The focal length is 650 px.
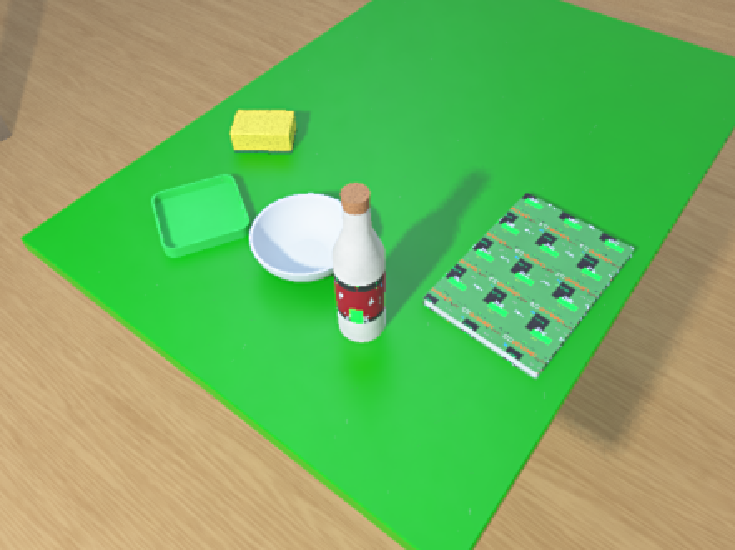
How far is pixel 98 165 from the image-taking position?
79.04 inches

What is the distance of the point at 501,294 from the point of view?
0.842 meters

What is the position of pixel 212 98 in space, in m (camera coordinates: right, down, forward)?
(-0.531, -0.602, 2.204)

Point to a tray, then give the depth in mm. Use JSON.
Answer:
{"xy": [200, 215], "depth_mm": 960}

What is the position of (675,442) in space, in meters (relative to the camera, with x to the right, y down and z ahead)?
(0.659, 0.357, 1.415)

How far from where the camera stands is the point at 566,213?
927mm

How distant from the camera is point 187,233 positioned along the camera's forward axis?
0.938 m

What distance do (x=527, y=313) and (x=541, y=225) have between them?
155 mm

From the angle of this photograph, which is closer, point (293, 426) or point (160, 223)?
point (293, 426)

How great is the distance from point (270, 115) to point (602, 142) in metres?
0.540

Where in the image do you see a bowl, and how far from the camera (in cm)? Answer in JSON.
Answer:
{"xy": [298, 236], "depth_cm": 92.6}

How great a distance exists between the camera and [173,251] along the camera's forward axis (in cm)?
90.5

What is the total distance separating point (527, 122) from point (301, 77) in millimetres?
414

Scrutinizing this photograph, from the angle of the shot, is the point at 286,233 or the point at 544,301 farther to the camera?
the point at 286,233

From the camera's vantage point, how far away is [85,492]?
4.546ft

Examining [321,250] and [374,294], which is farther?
[321,250]

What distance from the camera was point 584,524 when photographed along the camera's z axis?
1.319 metres

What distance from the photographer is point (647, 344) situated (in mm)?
1565

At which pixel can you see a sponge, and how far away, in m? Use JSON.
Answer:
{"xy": [263, 132], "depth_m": 1.016}

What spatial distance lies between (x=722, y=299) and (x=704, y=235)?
0.219 m

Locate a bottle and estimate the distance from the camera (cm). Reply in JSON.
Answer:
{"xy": [360, 268], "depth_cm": 71.0}
